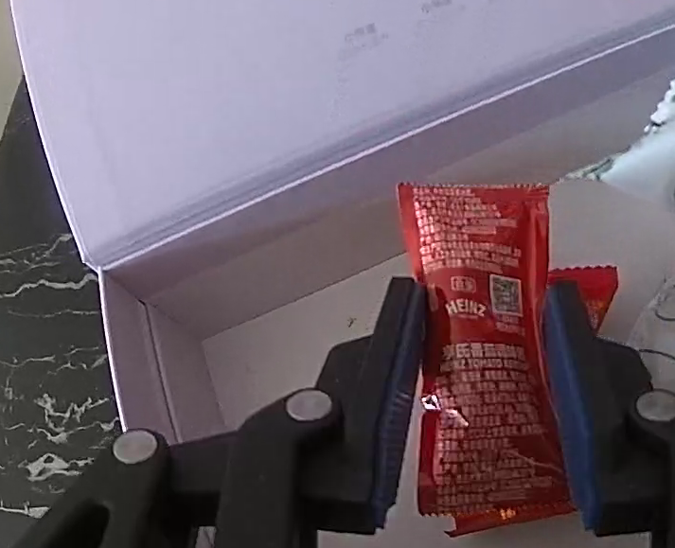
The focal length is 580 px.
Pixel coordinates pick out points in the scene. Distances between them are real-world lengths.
point-to-point distance pixel (379,3)–pixel (32,256): 0.194 metres
pixel (20,248) camera distance: 0.244 metres
distance to pixel (68,253) minus distance to pixel (379,3): 0.099 metres
pixel (595,106) vs pixel (666,357) nearer camera: pixel (666,357)
pixel (467,100) → pixel (595,106) length: 0.048 metres
